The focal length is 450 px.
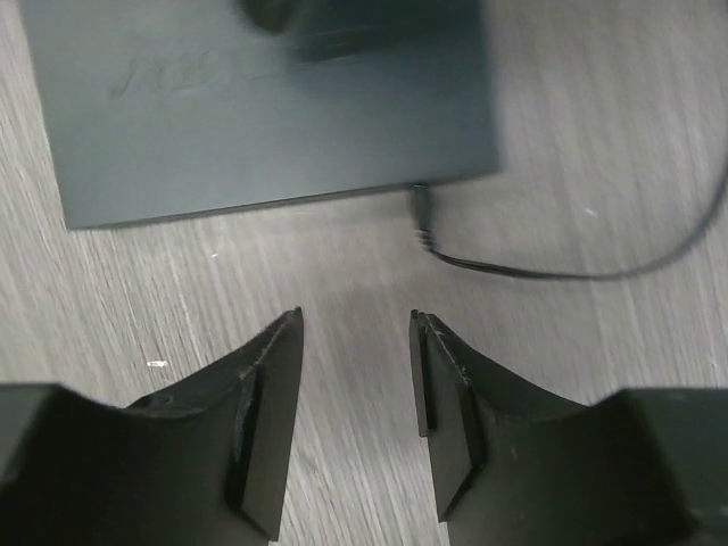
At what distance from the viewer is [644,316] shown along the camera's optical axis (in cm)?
19.0

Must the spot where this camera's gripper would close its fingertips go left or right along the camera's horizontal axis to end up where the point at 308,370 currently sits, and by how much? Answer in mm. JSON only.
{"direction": "left", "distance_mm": 22}

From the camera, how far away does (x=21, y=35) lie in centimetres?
17.5

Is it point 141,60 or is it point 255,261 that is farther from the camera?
point 255,261

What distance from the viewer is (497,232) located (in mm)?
185

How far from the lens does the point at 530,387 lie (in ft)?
0.283

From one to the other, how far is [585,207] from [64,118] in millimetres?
201

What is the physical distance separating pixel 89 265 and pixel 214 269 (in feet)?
0.174

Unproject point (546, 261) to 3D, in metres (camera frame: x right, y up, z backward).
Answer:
(0.076, 0.005, -0.187)

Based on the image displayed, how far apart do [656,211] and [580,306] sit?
0.166ft

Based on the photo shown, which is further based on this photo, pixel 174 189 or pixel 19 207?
pixel 19 207

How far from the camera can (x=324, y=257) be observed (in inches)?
7.33

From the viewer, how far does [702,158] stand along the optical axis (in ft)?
0.599

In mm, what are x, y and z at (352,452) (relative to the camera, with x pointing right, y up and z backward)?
(-6, -80, -197)

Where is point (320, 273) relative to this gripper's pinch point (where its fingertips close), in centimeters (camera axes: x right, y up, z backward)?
(-1.6, 1.8, -3.8)

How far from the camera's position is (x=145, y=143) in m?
0.156

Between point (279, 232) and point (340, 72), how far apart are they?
6.7cm

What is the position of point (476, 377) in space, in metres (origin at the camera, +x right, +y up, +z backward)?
(0.022, -0.021, -0.091)

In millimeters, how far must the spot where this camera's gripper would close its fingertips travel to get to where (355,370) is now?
49

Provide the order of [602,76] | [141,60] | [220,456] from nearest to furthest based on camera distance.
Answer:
[220,456]
[141,60]
[602,76]

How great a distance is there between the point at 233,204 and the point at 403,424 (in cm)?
11.7

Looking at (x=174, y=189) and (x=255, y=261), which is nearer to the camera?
(x=174, y=189)

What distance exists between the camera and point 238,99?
0.155 m

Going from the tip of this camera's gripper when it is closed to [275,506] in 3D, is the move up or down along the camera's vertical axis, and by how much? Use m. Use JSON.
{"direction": "down", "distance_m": 0.040}

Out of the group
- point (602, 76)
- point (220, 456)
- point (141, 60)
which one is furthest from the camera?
point (602, 76)

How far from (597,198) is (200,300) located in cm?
17.2

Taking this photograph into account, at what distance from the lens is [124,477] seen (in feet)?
0.160
